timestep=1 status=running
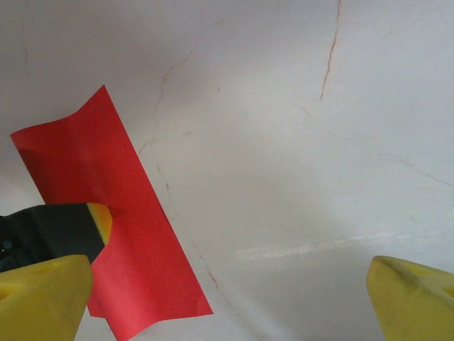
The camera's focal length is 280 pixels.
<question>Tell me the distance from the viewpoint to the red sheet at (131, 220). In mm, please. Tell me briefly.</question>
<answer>235mm or so.</answer>
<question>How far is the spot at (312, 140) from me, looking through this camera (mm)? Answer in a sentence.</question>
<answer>I'd estimate 149mm.</answer>
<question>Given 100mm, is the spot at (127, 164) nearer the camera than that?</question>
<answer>No</answer>
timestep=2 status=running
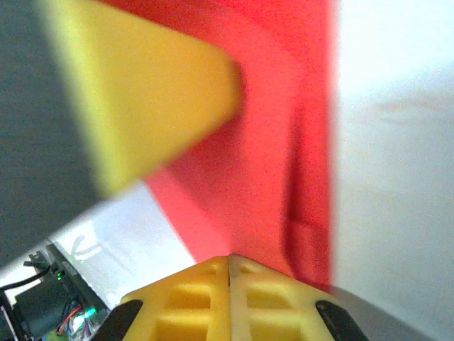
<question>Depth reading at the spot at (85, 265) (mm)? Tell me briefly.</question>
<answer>Depth: 312mm.</answer>
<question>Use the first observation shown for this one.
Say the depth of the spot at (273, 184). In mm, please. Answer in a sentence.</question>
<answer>The spot at (273, 184) sits about 165mm away.</answer>
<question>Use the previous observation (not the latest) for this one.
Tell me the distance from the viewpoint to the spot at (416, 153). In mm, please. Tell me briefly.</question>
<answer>127mm from the camera.</answer>
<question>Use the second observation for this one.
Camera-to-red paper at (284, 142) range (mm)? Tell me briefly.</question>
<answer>Maybe 68mm.</answer>
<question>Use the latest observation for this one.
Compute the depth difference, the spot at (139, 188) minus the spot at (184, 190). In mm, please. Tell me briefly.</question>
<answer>31mm.</answer>
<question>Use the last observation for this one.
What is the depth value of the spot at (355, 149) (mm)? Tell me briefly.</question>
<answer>Roughly 58mm.</answer>
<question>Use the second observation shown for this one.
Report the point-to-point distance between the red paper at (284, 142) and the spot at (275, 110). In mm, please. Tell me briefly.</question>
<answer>Just about 8mm.</answer>
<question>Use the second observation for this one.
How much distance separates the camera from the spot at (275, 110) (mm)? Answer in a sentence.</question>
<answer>The depth is 68mm.</answer>
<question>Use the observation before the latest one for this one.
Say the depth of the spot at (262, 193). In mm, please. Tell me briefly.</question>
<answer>Roughly 170mm.</answer>
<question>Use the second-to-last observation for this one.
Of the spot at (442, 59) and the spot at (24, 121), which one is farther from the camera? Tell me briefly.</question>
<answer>The spot at (24, 121).</answer>
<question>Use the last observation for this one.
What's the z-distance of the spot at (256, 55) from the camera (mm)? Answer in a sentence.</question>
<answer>That's 67mm.</answer>
